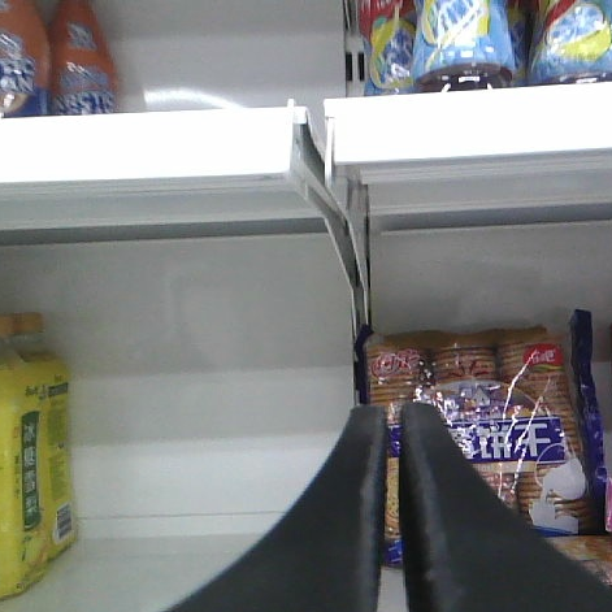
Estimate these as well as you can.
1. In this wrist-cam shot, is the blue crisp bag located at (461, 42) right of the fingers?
yep
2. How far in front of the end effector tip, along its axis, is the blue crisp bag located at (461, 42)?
0.286 metres
